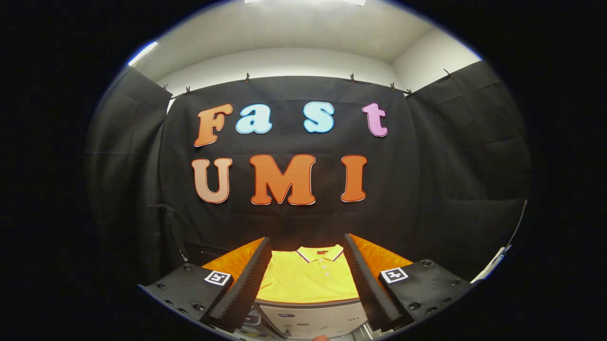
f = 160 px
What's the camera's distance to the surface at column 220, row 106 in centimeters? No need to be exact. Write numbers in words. Ninety-four centimetres.
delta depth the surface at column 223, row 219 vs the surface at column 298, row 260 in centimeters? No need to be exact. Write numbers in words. Thirty-nine centimetres.
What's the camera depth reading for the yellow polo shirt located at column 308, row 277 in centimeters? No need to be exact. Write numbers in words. Thirty-eight centimetres.
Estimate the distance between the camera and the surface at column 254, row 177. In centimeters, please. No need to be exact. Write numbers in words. Eighty-nine centimetres.
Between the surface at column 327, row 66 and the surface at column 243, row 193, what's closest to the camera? The surface at column 243, row 193.
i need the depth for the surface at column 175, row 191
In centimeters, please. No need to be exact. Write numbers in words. Eighty-two centimetres.
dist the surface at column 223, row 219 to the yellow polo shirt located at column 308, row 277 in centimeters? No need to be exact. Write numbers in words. Seventy-four centimetres.
